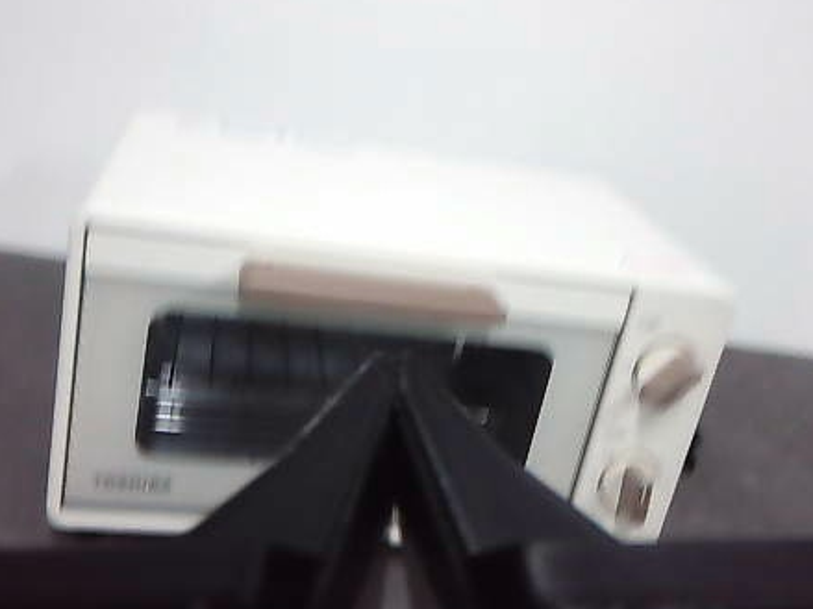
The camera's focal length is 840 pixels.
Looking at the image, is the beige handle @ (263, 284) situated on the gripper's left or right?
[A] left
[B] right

[A]

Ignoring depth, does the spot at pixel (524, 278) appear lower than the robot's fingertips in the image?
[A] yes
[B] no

[B]

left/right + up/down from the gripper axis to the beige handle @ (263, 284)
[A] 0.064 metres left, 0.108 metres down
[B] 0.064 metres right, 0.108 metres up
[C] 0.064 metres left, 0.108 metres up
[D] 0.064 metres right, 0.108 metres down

[A]

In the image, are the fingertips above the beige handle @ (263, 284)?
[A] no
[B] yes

[A]

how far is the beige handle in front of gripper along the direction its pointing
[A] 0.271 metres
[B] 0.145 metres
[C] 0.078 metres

[A]

